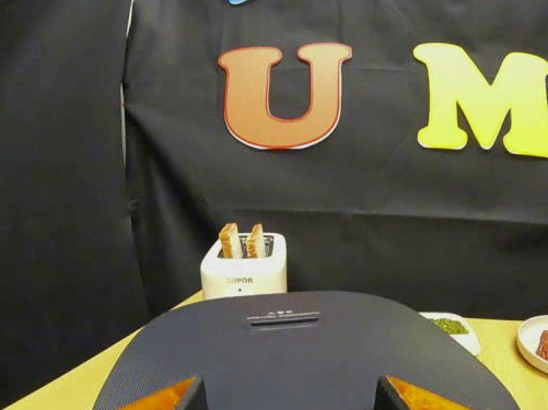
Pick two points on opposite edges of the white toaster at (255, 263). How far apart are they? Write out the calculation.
Actual size ≈ 11.7 cm
Edge pixels: (201, 269), (286, 261)
Size in pixels = sqrt((286 - 201)^2 + (269 - 261)^2) = 85 px
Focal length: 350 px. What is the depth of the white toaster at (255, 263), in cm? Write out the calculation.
Depth = focal length * actual size / size in pixels = 350 * 11.7 / 85 = 48.2 cm
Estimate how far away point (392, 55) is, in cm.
61.6
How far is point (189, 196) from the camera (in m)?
0.77
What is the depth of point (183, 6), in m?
0.67
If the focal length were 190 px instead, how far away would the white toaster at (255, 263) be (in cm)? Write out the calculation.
Depth = focal length * actual size / size in pixels = 190 * 11.7 / 85 = 26.2 cm
